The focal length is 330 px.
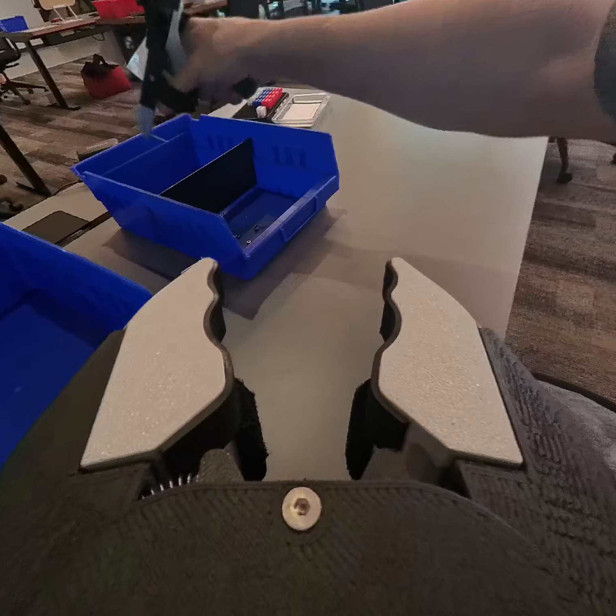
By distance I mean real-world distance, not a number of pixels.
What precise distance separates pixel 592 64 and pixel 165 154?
53.4 cm

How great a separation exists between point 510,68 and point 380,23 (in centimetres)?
10.9

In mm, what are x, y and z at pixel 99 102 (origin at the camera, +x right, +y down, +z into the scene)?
(-2391, -2363, 3533)

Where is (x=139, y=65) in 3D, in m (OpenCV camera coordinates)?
(-1.205, -1.734, 2.183)

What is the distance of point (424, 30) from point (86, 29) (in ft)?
15.725

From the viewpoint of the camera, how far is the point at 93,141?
9.057 feet

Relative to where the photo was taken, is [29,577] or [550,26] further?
[550,26]

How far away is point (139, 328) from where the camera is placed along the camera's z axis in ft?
0.295

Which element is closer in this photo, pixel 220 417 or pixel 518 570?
pixel 518 570

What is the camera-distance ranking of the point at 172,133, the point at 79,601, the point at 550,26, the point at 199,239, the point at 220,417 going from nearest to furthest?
the point at 79,601 → the point at 220,417 → the point at 550,26 → the point at 199,239 → the point at 172,133

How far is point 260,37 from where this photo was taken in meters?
0.282

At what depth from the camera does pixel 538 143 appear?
1.790 feet

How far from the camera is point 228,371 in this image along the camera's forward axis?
0.078 m

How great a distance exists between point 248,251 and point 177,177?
308mm

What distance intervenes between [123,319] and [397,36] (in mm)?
349

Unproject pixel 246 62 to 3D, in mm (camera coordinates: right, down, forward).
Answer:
(-62, -245, 305)

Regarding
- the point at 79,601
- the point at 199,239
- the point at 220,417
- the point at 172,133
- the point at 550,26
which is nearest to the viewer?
the point at 79,601

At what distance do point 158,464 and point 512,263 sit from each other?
41.2 centimetres

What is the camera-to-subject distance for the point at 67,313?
38.3 cm

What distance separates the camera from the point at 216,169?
445 millimetres

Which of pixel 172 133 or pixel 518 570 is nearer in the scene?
pixel 518 570

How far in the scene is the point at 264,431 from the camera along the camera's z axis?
276 millimetres

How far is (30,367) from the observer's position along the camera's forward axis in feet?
1.106
